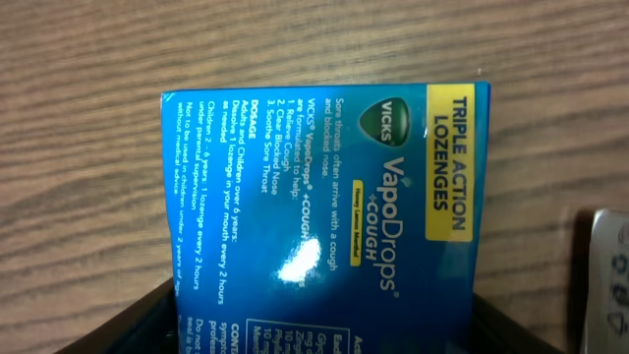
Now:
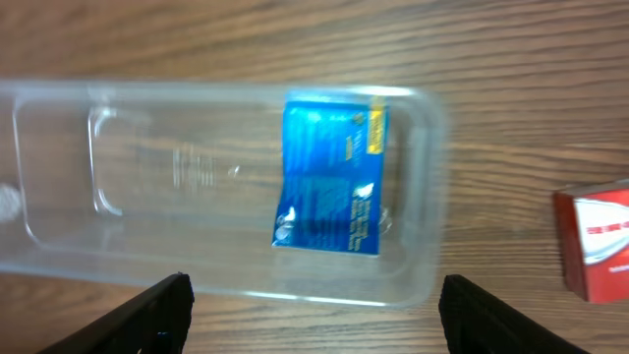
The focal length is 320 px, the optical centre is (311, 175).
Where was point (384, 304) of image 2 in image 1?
out of view
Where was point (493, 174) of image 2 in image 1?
out of view
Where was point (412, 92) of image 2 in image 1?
out of view
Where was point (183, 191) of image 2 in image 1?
out of view
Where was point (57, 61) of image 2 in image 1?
out of view
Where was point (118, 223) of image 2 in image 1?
out of view
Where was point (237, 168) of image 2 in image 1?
out of view
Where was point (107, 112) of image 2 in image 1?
out of view
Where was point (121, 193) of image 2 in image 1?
out of view
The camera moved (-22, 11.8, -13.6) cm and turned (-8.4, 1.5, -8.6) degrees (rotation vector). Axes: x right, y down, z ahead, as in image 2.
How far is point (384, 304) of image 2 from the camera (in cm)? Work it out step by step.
Match in image 1: out of view, so can't triangulate
Depth by eye ≈ 30.0 cm
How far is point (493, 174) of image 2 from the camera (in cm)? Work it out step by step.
Match in image 1: out of view, so can't triangulate
Depth by eye ≈ 27.1 cm
